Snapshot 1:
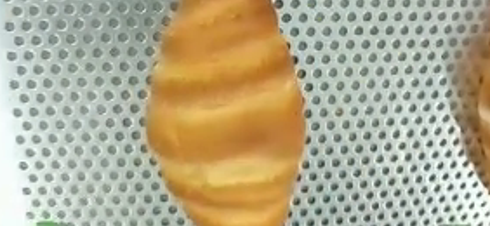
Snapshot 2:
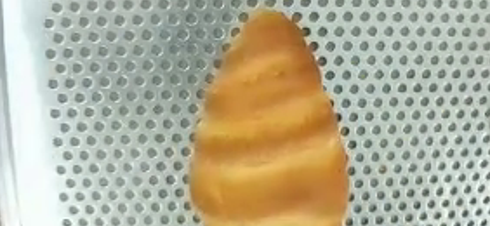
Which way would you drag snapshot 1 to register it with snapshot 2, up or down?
down
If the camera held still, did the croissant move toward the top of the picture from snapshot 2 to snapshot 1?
yes
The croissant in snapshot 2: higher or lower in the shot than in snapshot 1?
lower
